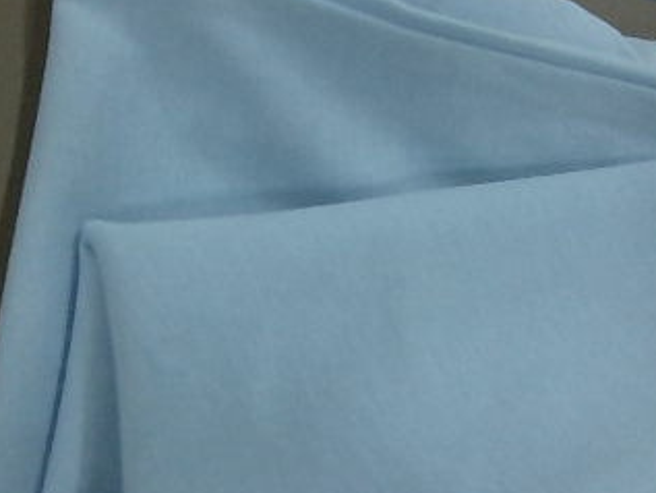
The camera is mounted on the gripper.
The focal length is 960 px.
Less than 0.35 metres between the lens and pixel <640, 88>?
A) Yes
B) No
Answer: A)
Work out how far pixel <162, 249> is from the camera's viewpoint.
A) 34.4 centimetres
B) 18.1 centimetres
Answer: B)
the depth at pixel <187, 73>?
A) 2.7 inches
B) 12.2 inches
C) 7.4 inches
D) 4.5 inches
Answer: C)
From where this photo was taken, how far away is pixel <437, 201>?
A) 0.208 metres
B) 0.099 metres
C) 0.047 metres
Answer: A)
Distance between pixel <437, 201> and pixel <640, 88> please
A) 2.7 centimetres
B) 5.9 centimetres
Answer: B)
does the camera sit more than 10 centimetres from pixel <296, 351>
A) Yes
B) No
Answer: A)
